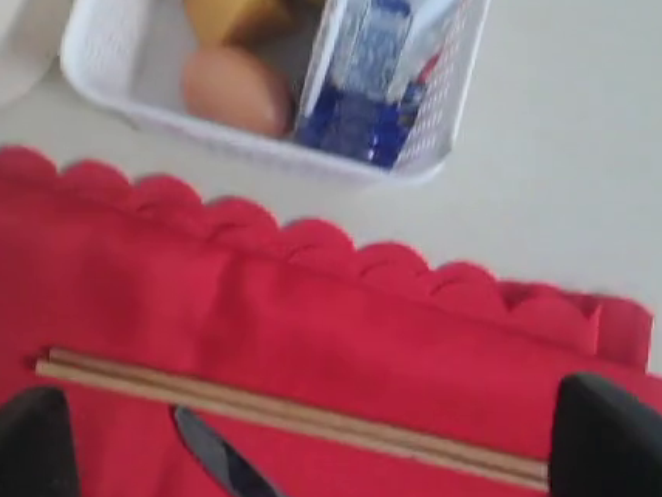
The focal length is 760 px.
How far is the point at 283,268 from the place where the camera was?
13.68 inches

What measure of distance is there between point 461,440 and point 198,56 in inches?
8.08

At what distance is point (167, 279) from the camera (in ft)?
1.124

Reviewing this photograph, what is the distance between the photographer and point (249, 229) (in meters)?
0.350

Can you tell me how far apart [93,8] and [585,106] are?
0.763ft

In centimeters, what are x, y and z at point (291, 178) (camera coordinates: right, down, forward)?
(-1.9, -3.3, 35.6)

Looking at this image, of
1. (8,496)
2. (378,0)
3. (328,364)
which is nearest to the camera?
(8,496)

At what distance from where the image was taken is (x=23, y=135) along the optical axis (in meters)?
0.346

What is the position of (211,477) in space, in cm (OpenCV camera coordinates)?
(-5.3, 10.2, 34.1)

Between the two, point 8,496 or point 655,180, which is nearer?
point 8,496

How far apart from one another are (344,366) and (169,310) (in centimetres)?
8.3

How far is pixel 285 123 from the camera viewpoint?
0.324 metres

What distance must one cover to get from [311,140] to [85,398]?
153 mm

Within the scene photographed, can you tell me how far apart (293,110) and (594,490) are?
24.6 centimetres

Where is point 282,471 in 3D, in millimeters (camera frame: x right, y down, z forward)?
(-22, 99, 344)

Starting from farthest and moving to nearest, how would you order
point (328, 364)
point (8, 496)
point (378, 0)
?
1. point (328, 364)
2. point (378, 0)
3. point (8, 496)

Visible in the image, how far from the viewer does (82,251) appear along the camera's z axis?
0.341m

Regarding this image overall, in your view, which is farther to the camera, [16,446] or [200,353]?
[200,353]

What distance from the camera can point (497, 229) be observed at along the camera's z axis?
36.4 centimetres

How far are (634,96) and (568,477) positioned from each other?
30.0 centimetres

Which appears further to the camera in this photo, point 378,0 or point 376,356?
point 376,356

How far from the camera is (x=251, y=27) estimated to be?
32.7 centimetres

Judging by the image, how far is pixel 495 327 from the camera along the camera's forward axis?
0.355 m
